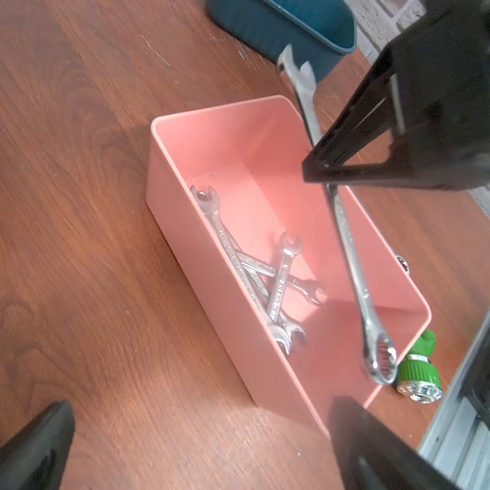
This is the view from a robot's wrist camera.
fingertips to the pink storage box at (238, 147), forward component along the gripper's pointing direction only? approx. 24.7 cm
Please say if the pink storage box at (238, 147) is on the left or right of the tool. right
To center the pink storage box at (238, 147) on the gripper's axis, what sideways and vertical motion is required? right: 3.6 cm, up: 4.5 cm
